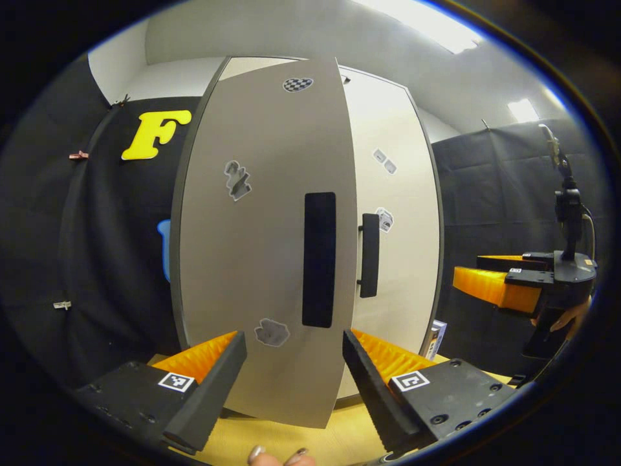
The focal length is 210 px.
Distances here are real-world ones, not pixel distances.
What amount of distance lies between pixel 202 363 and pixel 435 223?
471mm

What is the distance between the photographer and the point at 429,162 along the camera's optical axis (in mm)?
419

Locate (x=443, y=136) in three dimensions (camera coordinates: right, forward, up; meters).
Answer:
(1.627, 1.852, 1.311)

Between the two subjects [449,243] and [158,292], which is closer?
[158,292]

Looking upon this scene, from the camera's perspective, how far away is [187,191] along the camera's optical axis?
293mm

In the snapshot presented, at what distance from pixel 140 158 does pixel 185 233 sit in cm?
74.8

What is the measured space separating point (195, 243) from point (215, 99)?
0.331 metres

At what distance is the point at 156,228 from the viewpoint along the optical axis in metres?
0.675

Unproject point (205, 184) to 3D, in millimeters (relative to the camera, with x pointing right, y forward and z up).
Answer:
(-163, 287, 89)

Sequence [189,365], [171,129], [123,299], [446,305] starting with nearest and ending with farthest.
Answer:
1. [189,365]
2. [123,299]
3. [171,129]
4. [446,305]

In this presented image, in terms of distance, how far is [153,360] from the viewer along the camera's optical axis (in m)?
0.539

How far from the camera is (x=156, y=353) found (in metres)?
0.591

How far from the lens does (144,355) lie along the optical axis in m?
0.551

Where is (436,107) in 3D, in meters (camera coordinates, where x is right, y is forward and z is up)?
(1.604, 1.736, 1.741)

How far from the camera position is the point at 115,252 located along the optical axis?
0.560m

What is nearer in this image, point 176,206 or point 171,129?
point 176,206

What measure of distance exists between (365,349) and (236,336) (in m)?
0.092

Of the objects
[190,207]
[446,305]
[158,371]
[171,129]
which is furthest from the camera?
[446,305]

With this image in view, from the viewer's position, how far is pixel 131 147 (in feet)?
1.954

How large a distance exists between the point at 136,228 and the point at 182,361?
2.763 ft

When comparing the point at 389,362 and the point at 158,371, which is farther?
the point at 389,362

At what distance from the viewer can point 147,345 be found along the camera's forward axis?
57.5 cm

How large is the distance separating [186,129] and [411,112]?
946 millimetres
